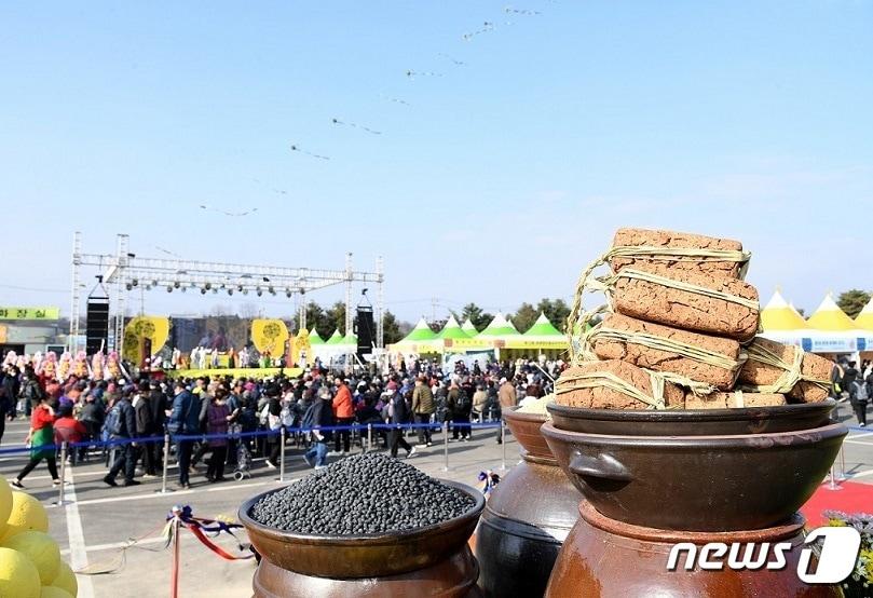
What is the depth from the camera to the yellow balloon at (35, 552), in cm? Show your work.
Opposite edges: (8, 536), (55, 579)
True size parallel to the image plane ≈ 28.9 cm
Apparent size = √((55 − 8)² + (579 − 536)²) = 64 px
Focal length ≈ 630 px
Depth = focal length × true size / apparent size = 630 × 28.9 / 64 = 284.5 cm
